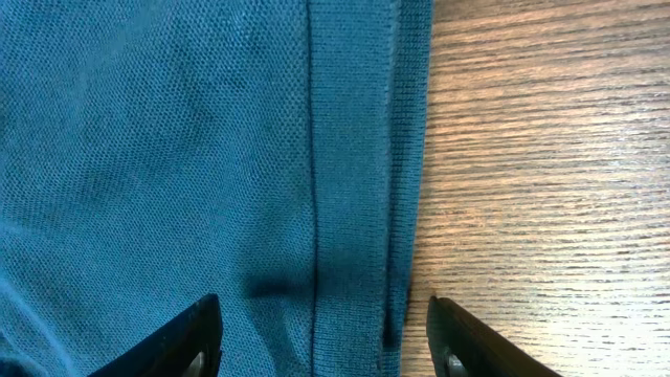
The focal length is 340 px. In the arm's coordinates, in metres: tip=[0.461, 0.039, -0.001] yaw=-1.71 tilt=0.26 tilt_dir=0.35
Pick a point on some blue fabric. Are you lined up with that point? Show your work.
Blue fabric: pixel (213, 120)
Spot straight below the gripper: (332, 305)
Gap right in the image ~ -0.033 m
Gap up in the image ~ 0.052 m
Image right, in the arm's axes = (cos(yaw), sin(yaw)) = (cos(-1.71), sin(-1.71)) = (-0.139, -0.990)
Image up, in the arm's axes = (-sin(yaw), cos(yaw)) = (0.990, -0.139)
Move = gap right * image right + gap up * image up = -0.033 * (-0.139, -0.990) + 0.052 * (0.990, -0.139) = (0.056, 0.025) m
New position = tip + move = (0.461, 0.039) + (0.056, 0.025) = (0.517, 0.064) m
Distance to move = sqrt(0.056**2 + 0.025**2) = 0.061 m
Lined up (within 0.02 m)? 0.061 >= 0.02, so no
